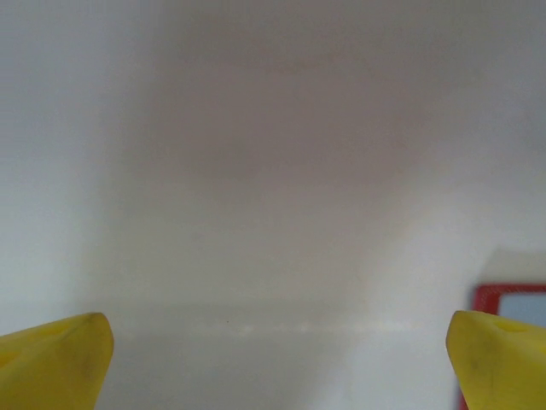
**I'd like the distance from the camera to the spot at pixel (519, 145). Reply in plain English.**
The spot at pixel (519, 145) is at a depth of 17.0 centimeters.

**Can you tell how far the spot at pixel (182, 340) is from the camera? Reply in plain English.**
The distance from the camera to the spot at pixel (182, 340) is 15.4 centimeters.

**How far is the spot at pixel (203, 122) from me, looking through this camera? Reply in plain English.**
The scene depth at the spot at pixel (203, 122) is 14.4 centimeters.

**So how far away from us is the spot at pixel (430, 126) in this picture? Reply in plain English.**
The spot at pixel (430, 126) appears at a camera distance of 16.1 centimeters.

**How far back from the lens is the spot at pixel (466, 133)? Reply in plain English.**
From the viewpoint of this photo, the spot at pixel (466, 133) is 16.4 centimeters away.

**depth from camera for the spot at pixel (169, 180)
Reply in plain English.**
The spot at pixel (169, 180) sits 14.5 centimeters from the camera.

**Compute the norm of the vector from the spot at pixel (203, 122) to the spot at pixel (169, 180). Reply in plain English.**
The distance of the spot at pixel (203, 122) from the spot at pixel (169, 180) is about 2.9 centimeters.

